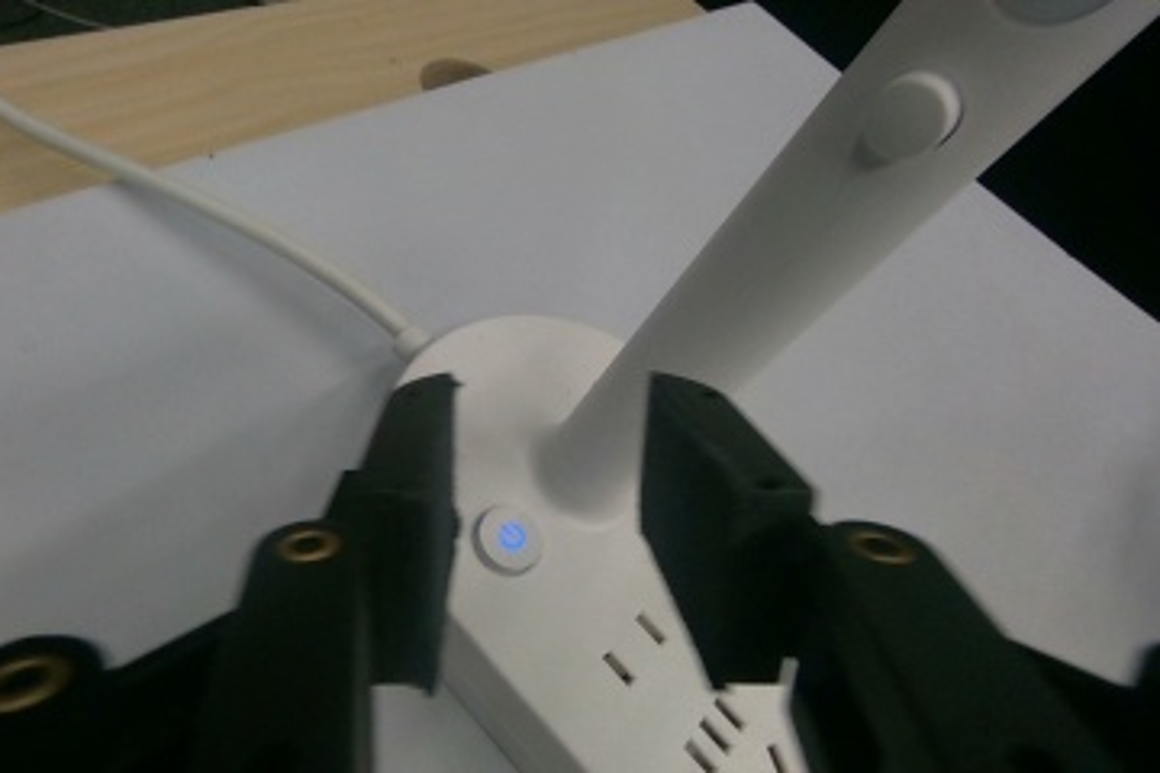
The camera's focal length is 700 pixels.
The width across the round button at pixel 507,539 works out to 1.6 cm.
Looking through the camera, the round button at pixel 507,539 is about 15.8 cm away.
